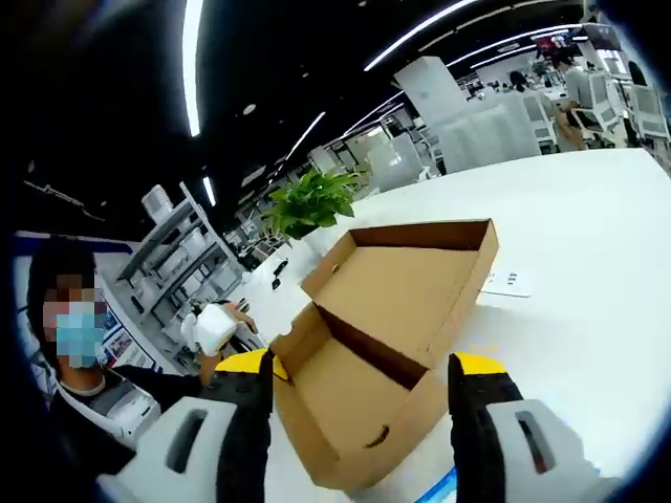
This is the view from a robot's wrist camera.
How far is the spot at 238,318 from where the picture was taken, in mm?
341 millimeters.

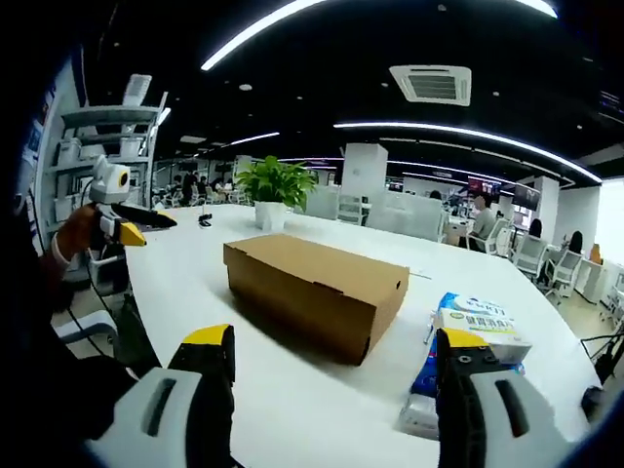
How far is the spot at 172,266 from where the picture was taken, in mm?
407 millimeters.

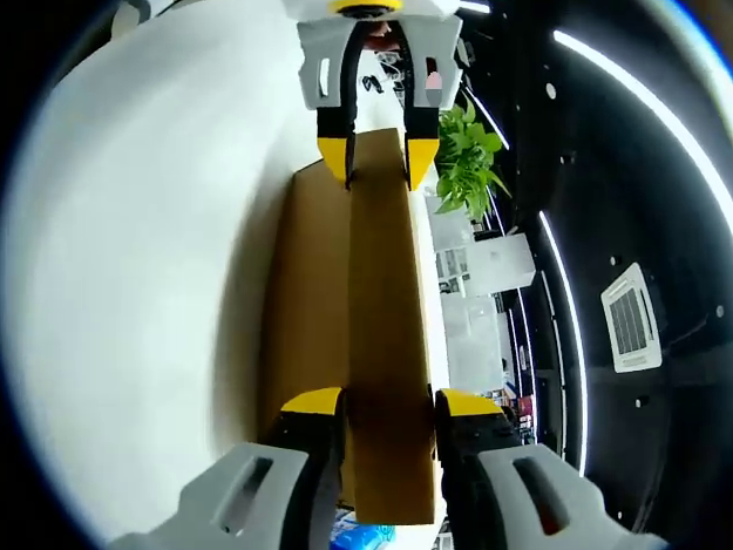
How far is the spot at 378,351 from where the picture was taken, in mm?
119 millimeters.

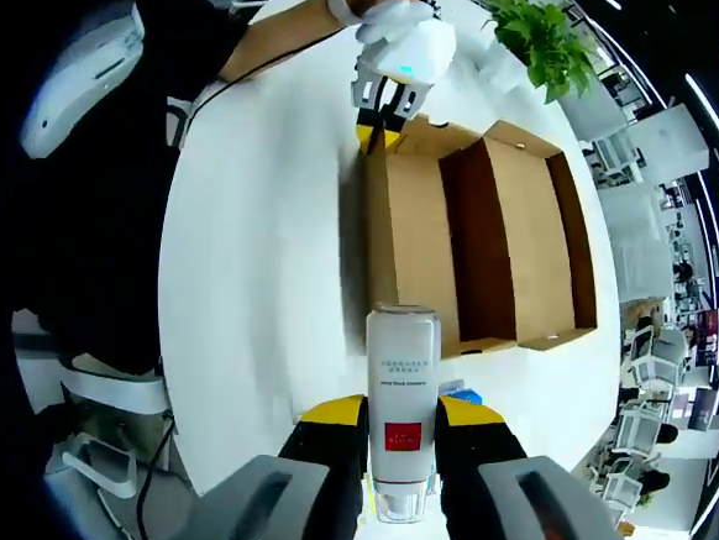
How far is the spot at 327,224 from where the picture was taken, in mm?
315 millimeters.

